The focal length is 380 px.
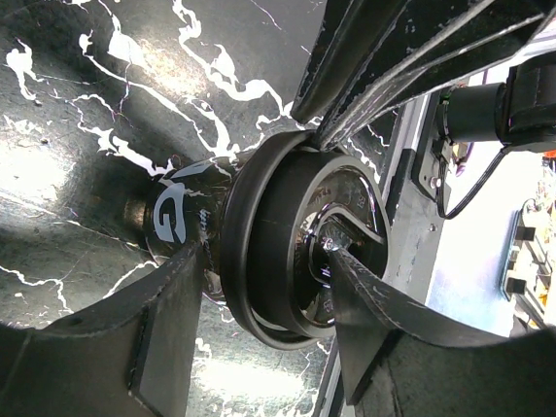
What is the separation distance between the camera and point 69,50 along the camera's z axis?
171mm

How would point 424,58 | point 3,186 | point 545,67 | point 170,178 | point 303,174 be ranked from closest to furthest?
point 424,58 < point 303,174 < point 3,186 < point 170,178 < point 545,67

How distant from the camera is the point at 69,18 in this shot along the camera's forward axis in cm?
16.9

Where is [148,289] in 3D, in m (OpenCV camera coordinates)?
(-0.033, 0.021, 0.096)

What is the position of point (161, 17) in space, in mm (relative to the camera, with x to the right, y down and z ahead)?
(-62, -103, 201)

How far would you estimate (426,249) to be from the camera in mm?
448

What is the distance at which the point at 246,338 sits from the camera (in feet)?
0.860

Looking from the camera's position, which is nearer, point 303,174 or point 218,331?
point 303,174

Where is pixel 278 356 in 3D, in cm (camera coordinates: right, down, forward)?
(0.0, 11.2, 28.8)

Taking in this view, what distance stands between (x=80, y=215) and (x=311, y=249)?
0.116 meters

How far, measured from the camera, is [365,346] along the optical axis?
90 mm

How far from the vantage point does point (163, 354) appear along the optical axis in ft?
0.281

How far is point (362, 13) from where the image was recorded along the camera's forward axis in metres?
0.106

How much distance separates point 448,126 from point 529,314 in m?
0.656

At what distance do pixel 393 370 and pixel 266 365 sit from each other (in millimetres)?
226

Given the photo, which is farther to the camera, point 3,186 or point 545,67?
point 545,67

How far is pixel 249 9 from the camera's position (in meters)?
0.242

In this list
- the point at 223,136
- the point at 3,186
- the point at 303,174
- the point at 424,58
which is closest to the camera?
the point at 424,58

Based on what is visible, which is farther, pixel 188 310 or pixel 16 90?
pixel 16 90

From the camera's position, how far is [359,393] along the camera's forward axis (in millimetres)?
96

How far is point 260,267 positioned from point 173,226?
0.190 feet

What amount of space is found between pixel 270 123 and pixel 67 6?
135 millimetres

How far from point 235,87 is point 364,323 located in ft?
0.612
